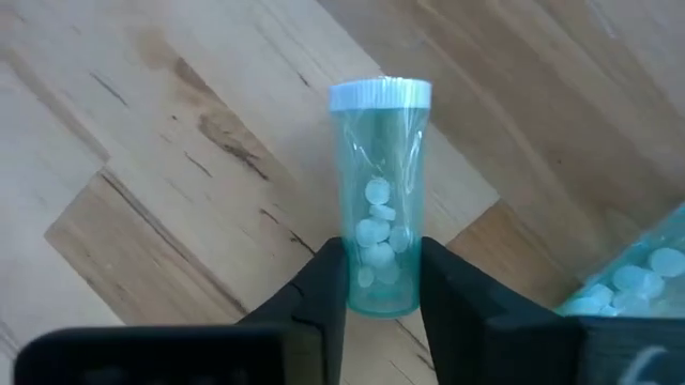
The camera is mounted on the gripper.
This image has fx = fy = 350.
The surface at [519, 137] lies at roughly 10 cm from the camera.
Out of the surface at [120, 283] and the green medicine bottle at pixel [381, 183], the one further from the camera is the surface at [120, 283].
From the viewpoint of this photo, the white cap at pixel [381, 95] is 9 cm away.
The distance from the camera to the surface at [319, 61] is 11 cm.
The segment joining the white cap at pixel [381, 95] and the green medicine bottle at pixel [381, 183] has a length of 2 cm.
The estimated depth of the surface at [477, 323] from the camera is 6 cm.
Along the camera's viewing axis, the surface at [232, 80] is 11 cm out.
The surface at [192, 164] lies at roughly 12 cm from the camera.
